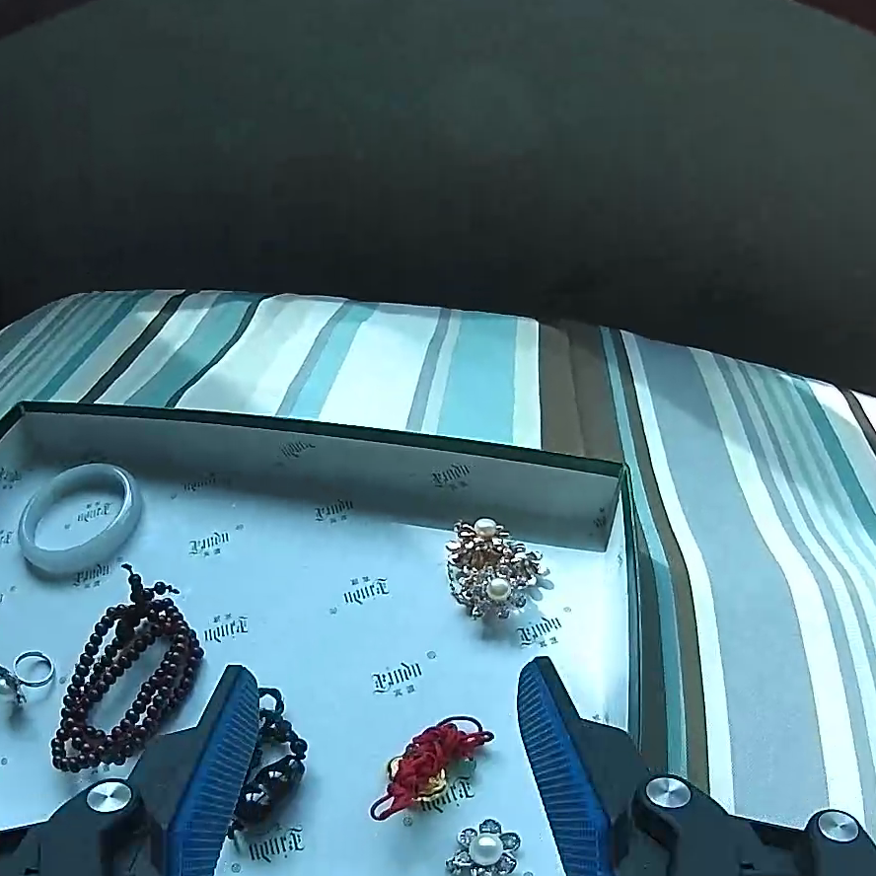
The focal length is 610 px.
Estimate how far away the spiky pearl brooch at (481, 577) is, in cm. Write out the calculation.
Actual span ≈ 3.5 cm
Endpoints: (459, 606), (513, 539)
Apparent span = sqrt((513 - 459)^2 + (606 - 539)^2) = 86 px
Depth = focal length * actual span / apparent span = 610 * 3.5 / 86 = 24.8 cm
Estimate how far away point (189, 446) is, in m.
0.295
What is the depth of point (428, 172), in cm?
57.6
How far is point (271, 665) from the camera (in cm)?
22.8
